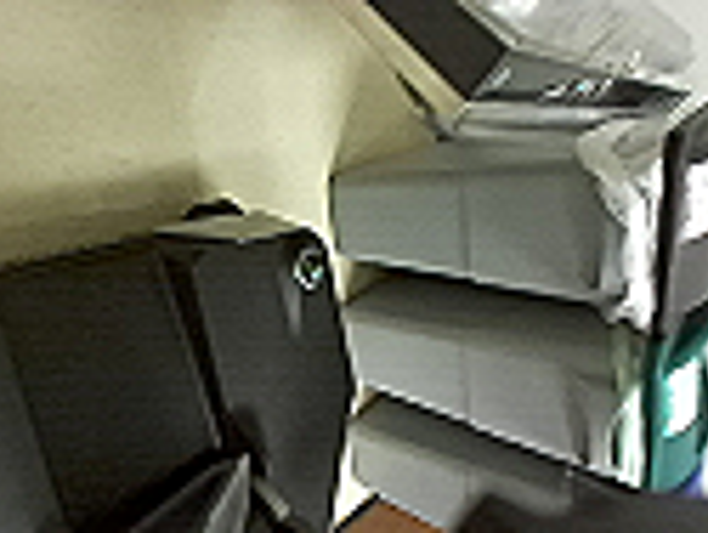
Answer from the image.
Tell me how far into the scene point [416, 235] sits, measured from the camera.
The camera is 106.9 centimetres from point [416, 235].
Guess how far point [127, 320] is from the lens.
55.3 centimetres, roughly.
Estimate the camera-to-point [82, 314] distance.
Depth: 52.0 centimetres.
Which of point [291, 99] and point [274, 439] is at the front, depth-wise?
I'd say point [274, 439].
